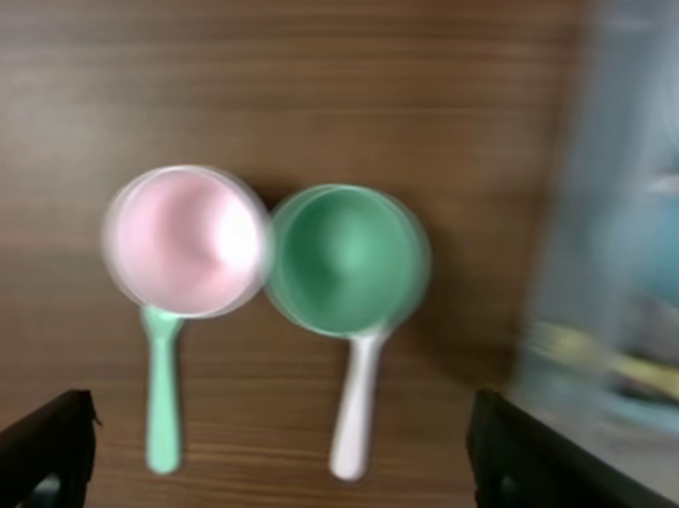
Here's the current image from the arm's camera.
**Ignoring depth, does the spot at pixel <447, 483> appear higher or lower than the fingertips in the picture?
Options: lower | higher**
lower

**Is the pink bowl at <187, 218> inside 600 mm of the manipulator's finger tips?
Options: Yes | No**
Yes

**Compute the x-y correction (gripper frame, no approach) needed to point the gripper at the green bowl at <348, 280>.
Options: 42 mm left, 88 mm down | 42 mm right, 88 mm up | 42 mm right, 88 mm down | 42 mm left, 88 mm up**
42 mm right, 88 mm down

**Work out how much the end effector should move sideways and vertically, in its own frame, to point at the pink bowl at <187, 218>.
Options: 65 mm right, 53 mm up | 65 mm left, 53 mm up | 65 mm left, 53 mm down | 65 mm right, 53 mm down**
65 mm left, 53 mm down

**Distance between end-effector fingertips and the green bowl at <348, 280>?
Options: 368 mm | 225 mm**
225 mm

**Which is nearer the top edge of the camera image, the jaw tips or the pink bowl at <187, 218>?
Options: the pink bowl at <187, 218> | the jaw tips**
the pink bowl at <187, 218>

